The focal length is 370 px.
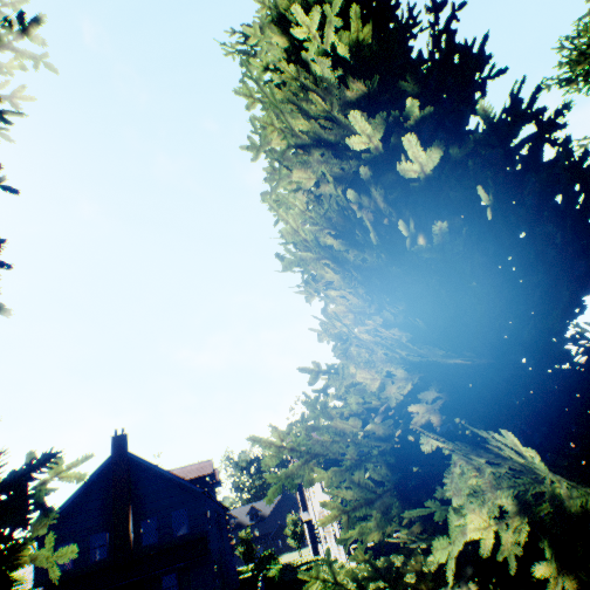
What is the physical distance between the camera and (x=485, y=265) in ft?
12.8

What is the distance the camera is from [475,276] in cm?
367

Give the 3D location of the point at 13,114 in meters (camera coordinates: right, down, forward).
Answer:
(-3.10, -1.99, 4.62)

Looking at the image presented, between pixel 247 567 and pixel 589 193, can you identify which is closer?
pixel 589 193

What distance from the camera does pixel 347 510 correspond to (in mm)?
3330

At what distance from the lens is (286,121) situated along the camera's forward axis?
4576 mm

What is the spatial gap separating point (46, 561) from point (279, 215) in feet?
10.5

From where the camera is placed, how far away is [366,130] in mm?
3882

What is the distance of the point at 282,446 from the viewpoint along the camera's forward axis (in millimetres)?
3666

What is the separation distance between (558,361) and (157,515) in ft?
95.6

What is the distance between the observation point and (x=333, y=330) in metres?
3.62

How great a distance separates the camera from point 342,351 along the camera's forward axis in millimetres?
3549

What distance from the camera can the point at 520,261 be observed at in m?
3.33

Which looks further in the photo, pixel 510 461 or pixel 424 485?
pixel 424 485

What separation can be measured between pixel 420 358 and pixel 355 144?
2.30 metres

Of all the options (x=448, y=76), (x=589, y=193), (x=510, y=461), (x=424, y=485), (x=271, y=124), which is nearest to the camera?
(x=510, y=461)

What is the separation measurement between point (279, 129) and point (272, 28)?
271 cm

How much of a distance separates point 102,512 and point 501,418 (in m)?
29.8

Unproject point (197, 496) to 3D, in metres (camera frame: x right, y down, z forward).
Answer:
(-6.81, 14.35, 26.22)

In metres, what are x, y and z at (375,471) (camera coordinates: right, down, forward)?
(0.81, 1.77, 3.58)

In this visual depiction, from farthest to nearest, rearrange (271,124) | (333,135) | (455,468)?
(271,124) → (333,135) → (455,468)

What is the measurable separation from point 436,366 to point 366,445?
107 centimetres

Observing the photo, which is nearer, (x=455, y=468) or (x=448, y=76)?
(x=455, y=468)
